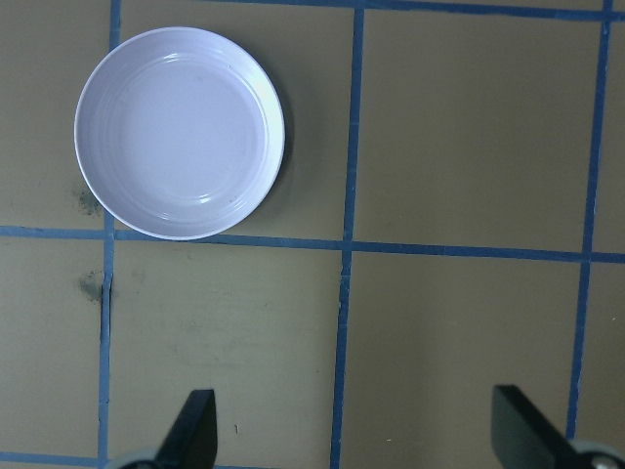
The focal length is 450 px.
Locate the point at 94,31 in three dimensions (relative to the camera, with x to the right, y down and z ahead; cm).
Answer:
(-22.2, -19.8, 44.5)

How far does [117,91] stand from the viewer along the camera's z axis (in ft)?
1.434

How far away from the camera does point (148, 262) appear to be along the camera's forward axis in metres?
0.455

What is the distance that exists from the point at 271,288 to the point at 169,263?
106 mm

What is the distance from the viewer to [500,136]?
0.448 metres

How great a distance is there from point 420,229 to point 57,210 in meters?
0.366

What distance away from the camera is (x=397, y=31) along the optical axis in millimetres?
444

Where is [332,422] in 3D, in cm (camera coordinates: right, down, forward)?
(1.5, 19.5, 46.2)

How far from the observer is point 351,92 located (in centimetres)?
44.7

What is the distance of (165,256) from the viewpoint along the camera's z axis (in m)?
0.455

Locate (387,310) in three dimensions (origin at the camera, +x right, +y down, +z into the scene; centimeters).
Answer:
(7.0, 7.9, 45.6)

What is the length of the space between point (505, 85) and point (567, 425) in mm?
351

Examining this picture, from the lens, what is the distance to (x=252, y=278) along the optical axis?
0.456 metres

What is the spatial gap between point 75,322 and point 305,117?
0.312 meters

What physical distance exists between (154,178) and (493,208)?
0.339 m

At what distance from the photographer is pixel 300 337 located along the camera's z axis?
458mm

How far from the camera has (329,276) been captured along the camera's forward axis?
17.92 inches

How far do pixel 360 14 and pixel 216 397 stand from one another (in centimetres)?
41.0
